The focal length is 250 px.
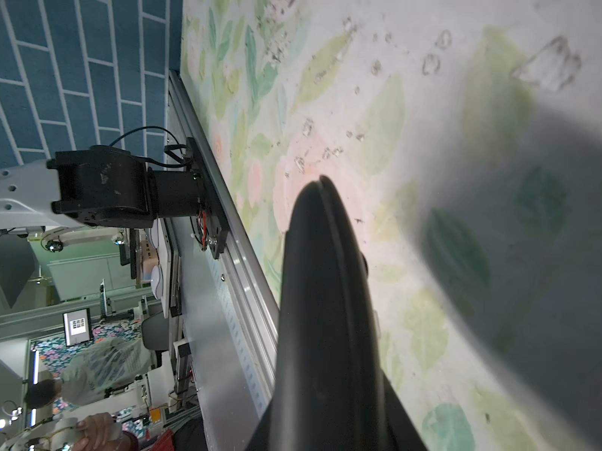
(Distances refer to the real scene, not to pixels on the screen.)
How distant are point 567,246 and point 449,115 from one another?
0.060 metres

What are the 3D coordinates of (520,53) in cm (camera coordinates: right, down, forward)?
(7.3, -5.3, 7.8)

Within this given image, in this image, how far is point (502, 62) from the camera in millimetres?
83

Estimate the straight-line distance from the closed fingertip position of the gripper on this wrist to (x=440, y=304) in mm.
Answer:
58

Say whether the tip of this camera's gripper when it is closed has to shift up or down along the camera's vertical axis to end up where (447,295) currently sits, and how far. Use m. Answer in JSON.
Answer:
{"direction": "up", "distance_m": 0.025}

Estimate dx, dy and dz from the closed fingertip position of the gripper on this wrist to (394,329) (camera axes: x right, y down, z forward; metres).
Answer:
(0.040, -0.002, 0.037)

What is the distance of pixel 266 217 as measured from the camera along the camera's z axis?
24.7 centimetres

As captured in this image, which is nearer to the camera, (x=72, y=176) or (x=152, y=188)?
(x=72, y=176)

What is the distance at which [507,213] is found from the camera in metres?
0.084

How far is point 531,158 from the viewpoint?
0.077 m

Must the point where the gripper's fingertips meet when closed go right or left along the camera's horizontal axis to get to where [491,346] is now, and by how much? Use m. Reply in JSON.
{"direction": "right", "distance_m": 0.064}

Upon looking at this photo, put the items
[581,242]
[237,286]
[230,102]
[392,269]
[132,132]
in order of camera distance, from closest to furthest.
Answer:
[581,242] → [392,269] → [230,102] → [237,286] → [132,132]

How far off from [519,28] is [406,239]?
0.081 meters

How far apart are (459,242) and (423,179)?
30 mm

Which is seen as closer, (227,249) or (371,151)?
(371,151)

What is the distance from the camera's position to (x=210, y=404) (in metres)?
0.536

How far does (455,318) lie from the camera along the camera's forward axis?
0.334 ft

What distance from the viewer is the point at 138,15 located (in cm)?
48.4

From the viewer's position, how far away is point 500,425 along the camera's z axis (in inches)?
3.55

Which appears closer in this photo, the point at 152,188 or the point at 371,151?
the point at 371,151

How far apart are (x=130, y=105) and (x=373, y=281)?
633 mm

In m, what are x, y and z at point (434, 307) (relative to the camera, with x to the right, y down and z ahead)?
(0.062, 0.035, 0.110)

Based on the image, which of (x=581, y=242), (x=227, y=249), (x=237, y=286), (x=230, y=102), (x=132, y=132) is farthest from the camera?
(x=132, y=132)

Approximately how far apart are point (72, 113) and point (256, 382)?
583 mm

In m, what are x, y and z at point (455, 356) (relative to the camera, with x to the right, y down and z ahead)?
(0.068, 0.054, 0.103)

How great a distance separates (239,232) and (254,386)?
17.6 cm

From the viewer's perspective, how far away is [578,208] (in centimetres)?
6.9
